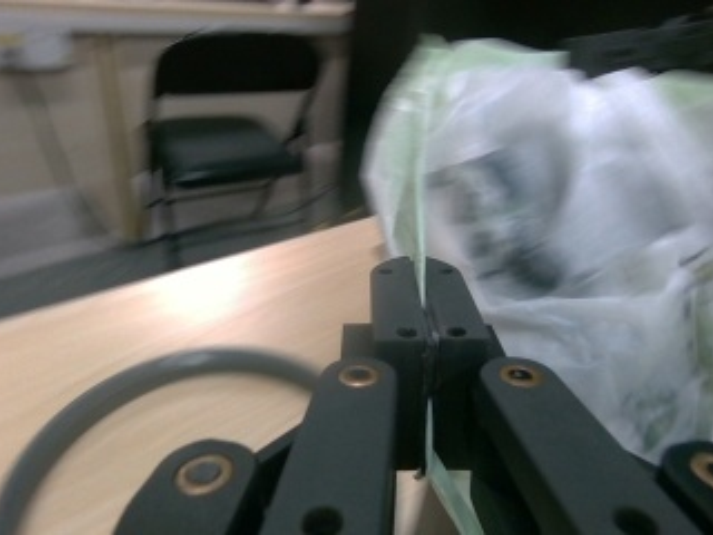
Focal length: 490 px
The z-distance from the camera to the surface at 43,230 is 5.2 feet.
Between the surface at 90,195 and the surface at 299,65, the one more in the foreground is the surface at 299,65.
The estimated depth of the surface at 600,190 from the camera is 0.5 feet.
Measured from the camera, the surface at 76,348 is 1.4 feet away.
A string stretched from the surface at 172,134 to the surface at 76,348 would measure 3.7 feet.
